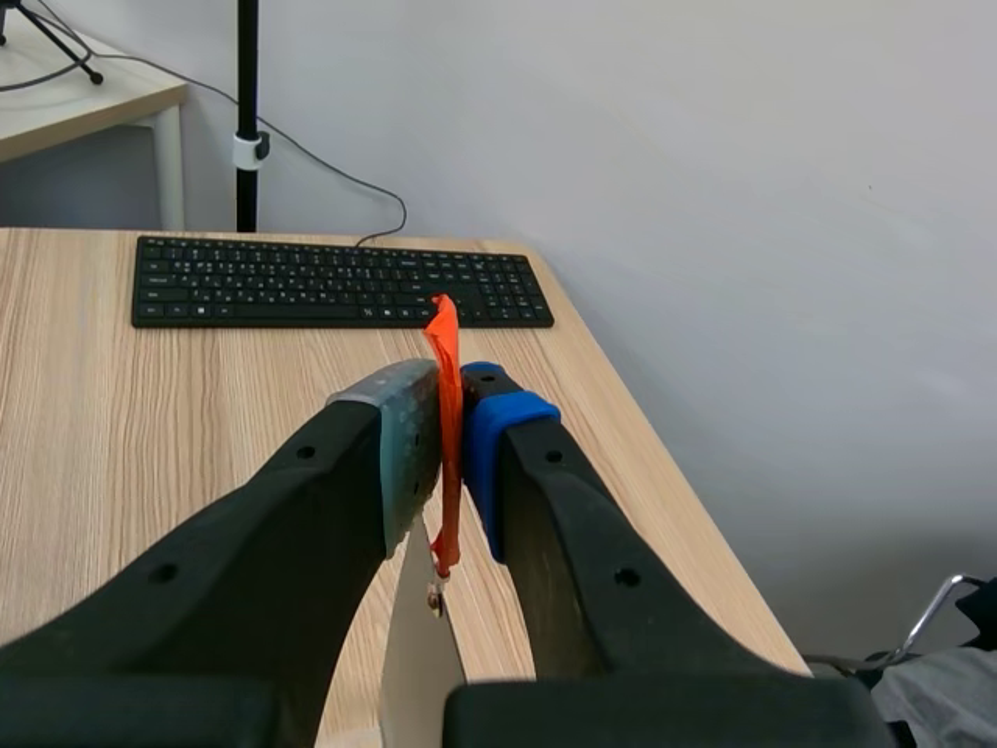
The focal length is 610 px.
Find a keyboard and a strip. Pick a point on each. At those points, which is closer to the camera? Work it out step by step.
Keyboard: at (335, 281), depth: about 60.9 cm
Strip: at (450, 421), depth: about 12.0 cm
Compare the depths: 12.0 < 60.9
Closer to the camera: strip
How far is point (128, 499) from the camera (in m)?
0.41
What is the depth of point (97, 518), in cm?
39.9
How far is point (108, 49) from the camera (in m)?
0.83
